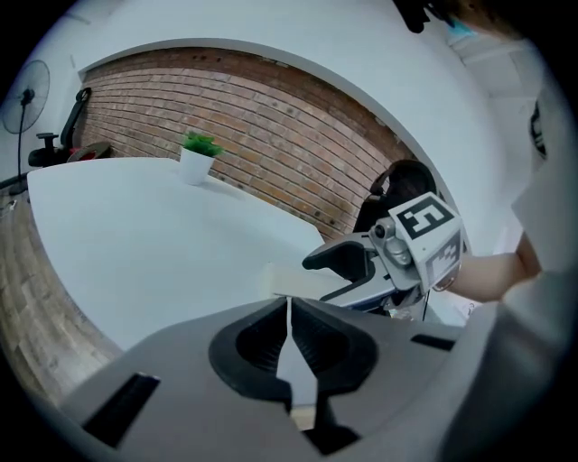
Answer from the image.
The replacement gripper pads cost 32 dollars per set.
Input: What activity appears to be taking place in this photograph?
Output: A person appears to be using hand-held grippers to handle something pale at a white table.
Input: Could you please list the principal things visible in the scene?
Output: The scene includes a white table, a potted plant, a brick wall, a standing fan, a wooden-looking floor, black chairs and grippers.
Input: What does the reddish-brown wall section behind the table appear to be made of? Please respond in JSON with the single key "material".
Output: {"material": "brick"}
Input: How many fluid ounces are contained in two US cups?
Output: Two US cups contain 16 US fluid ounces.
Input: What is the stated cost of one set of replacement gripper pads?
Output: One set of replacement gripper pads costs 32 dollars.
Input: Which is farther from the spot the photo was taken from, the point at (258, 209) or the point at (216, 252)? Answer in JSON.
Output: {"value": "point at (258, 209)"}
